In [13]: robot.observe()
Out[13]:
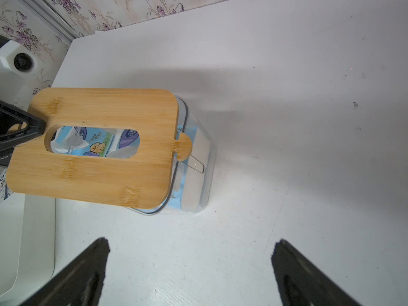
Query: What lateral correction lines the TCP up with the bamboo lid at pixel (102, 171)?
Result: Just about 0.081 m left.
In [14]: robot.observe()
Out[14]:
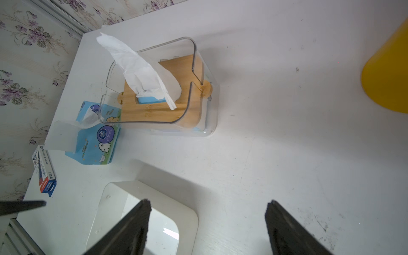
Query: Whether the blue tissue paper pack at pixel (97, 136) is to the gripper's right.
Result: No
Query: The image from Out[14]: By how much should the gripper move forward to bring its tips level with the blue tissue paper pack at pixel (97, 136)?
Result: About 0.221 m, forward only.
